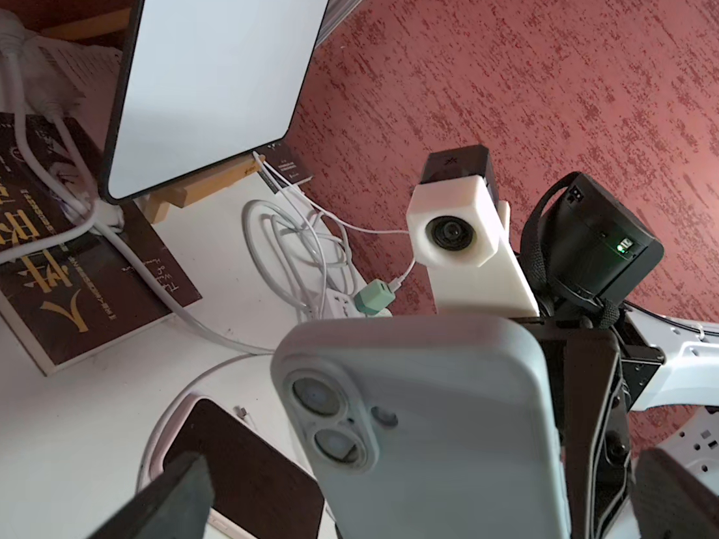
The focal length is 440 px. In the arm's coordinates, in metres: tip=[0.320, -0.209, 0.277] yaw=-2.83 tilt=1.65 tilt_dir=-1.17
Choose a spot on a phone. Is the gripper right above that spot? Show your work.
Phone: pixel (267, 498)
Where the gripper would land: below the picture
Gap right in the picture ≈ 0.099 m
Gap up in the picture ≈ 0.192 m
Picture right, in the arm's axes = (cos(yaw), sin(yaw)) = (cos(-2.83), sin(-2.83)) = (-0.952, -0.307)
Picture up, in the arm's axes = (-sin(yaw), cos(yaw)) = (0.307, -0.952)
Move = gap right × picture right + gap up × picture up = 0.099 × (-0.952, -0.307) + 0.192 × (0.307, -0.952) = (-0.035, -0.213) m
Goal = tip + move = (0.320, -0.209) + (-0.035, -0.213) = (0.285, -0.422) m
Length of the move = √((-0.035)² + (-0.213)²) = 0.216 m
Lined up (within 0.02 m)? 0.216 ≥ 0.02, so no
